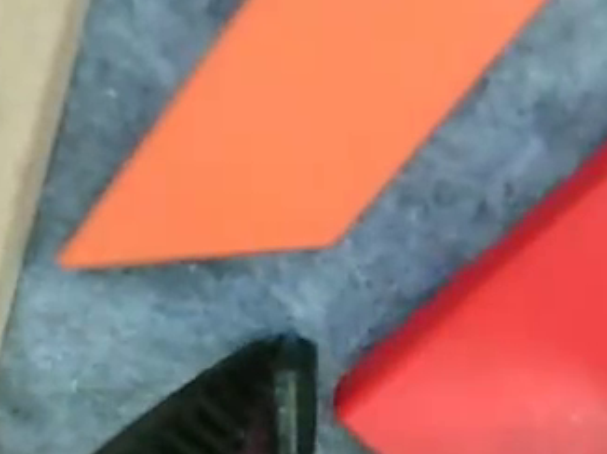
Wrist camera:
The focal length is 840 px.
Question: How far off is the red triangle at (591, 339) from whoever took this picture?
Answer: 103 millimeters

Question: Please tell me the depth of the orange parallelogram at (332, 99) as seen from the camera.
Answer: 94 millimeters

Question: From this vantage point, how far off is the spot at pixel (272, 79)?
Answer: 93 millimeters

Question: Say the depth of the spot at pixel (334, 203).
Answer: 99 millimeters

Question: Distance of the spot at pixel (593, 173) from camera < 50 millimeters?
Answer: nope

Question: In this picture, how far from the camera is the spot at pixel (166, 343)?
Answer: 119 millimeters

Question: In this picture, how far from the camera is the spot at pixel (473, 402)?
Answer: 108 millimeters

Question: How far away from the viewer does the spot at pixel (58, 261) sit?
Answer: 108 millimeters

